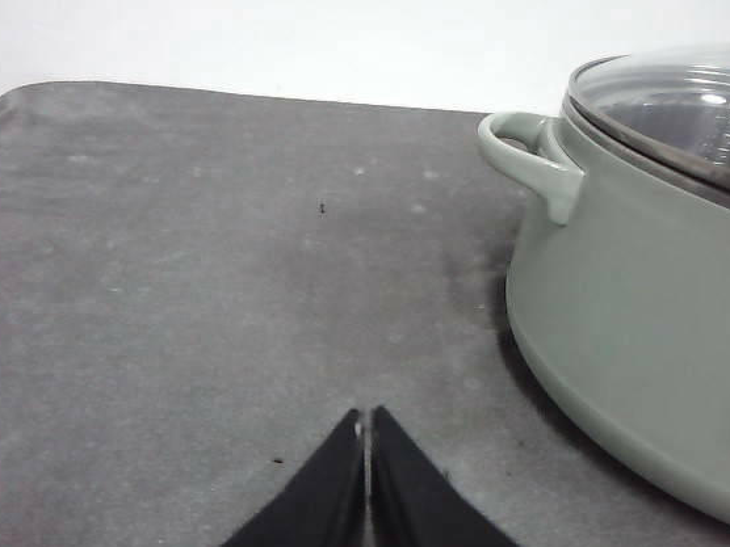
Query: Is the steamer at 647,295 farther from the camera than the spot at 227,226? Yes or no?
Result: no
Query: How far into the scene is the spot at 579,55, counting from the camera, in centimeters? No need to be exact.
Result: 70
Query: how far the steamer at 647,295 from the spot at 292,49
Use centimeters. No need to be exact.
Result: 58
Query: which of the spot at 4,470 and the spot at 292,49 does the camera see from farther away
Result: spot at 292,49
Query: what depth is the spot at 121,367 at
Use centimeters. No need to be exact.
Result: 30
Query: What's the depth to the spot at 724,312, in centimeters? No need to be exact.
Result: 19
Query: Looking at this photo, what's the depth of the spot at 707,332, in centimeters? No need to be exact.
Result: 20
